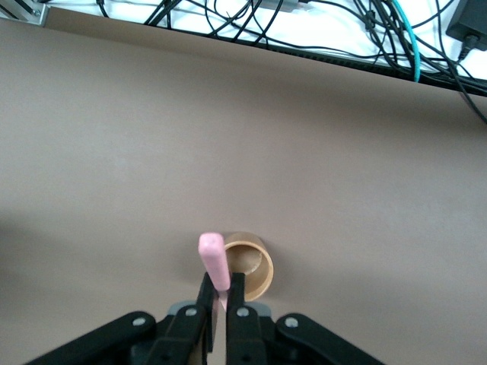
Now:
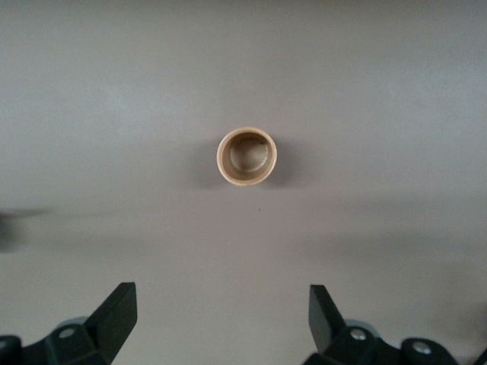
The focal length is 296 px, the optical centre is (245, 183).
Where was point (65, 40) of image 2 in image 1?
[86, 106]
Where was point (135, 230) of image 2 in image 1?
[100, 313]
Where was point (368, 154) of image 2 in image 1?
[361, 281]
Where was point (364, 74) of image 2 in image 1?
[367, 201]
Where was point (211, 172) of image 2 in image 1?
[197, 267]
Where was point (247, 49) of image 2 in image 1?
[261, 154]
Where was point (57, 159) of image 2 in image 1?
[39, 217]
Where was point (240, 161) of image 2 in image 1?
[232, 262]
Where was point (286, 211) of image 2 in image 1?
hidden
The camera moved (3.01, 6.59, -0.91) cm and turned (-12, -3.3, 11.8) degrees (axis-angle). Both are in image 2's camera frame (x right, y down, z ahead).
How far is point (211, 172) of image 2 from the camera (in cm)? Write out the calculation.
In image 1: (197, 267)
Lens distortion: small
Without the rotation = (197, 267) rotated by (12, 3.3, -11.8) degrees = (227, 209)
Shift in y = 209 − 172 = 37 px
Pixels from centre = 209 − 183 = 26 px
Depth = (focal length × move down − pixels from centre × move ahead) / shift = (296 × 6.59 − 26 × (-0.91)) / 37 = (1950.64 − (-23.66)) / 37 = 1974.3 / 37 = 53.4 cm
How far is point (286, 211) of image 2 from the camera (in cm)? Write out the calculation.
In image 1: hidden, so can't triangulate
Estimated depth ≈ 53.9 cm
